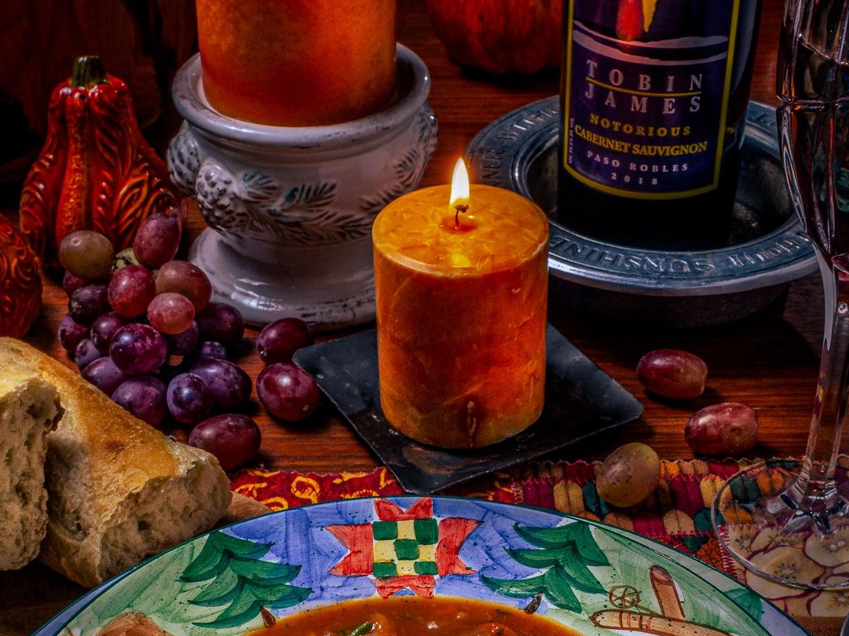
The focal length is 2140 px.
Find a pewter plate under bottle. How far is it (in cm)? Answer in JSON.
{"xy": [653, 268], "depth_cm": 78.0}
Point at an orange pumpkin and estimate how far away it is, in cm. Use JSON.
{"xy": [92, 165], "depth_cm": 83.2}
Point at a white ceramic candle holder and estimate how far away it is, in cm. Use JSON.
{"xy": [298, 196], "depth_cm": 79.7}
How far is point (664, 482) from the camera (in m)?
0.754
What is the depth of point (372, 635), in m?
0.667
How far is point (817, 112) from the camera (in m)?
0.663
